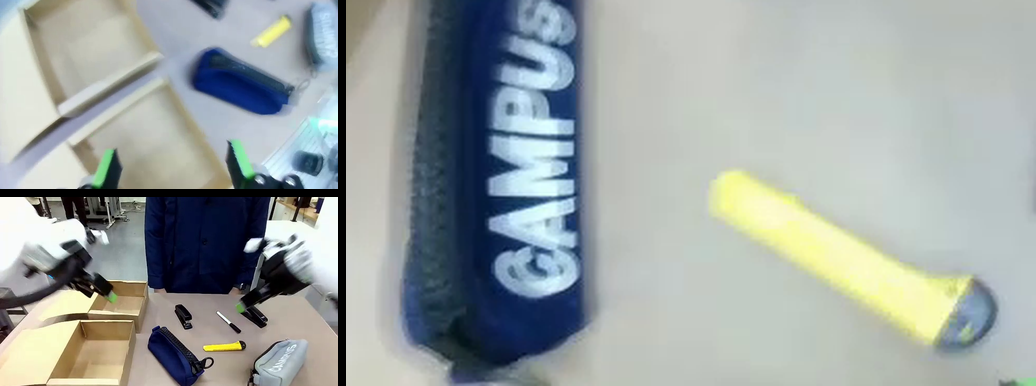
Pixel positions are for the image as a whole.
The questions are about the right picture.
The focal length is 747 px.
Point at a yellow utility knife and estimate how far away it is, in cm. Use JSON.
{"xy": [844, 261], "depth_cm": 35.2}
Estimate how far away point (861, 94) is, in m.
0.362
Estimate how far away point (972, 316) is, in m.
0.335
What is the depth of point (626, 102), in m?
0.382
